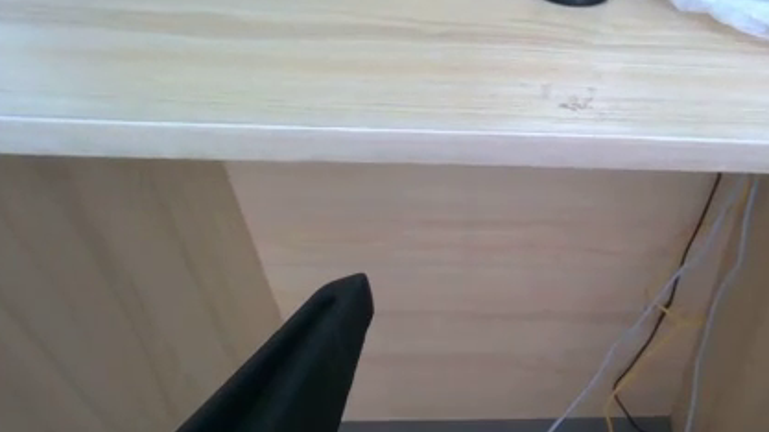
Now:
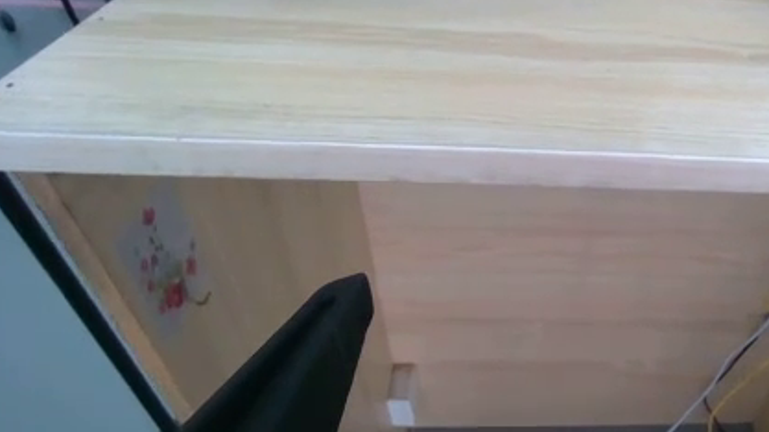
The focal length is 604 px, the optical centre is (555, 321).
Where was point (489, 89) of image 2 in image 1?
[133, 67]
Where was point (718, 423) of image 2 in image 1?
[629, 417]
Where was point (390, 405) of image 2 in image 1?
hidden
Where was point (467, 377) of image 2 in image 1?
[371, 370]
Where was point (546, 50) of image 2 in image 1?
[221, 31]
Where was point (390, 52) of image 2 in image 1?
[60, 33]
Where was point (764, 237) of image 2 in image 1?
[644, 227]
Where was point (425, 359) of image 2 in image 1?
hidden
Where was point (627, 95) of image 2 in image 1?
[271, 71]
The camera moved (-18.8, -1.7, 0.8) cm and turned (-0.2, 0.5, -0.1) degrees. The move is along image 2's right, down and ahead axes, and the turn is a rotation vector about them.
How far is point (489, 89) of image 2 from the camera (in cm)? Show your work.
Same point in image 1: (133, 67)
Lens distortion: small
With the camera's turn undone = (133, 67) rotated by (0.2, -0.5, 0.1) degrees = (125, 62)
Shift in x = 125 − 489 = -364 px
Pixels from centre = 125 − 555 = -430 px
Depth = (focal length × move right − pixels from centre × move ahead) ÷ shift = (604 × (-18.8) − (-430) × 0.8) ÷ (-364) = (-11355.2 − (-344)) ÷ (-364) = -11011.2 ÷ (-364) = 30.3 cm
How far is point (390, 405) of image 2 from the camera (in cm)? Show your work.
Same point in image 1: hidden, so can't triangulate
Depth by eye ≈ 102.8 cm
